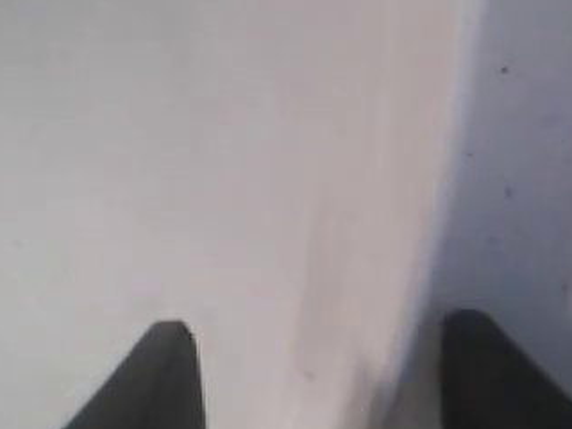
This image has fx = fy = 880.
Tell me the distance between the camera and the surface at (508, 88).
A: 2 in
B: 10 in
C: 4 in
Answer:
C: 4 in
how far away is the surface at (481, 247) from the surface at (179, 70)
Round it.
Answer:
2 in
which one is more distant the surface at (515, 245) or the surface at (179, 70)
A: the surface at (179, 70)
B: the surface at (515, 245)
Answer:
A: the surface at (179, 70)
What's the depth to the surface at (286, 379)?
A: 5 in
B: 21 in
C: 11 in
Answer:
A: 5 in
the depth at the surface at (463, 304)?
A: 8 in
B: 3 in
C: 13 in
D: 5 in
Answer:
D: 5 in
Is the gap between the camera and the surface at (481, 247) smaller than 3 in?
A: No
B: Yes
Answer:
A: No
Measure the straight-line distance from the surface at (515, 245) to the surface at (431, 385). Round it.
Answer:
1 in
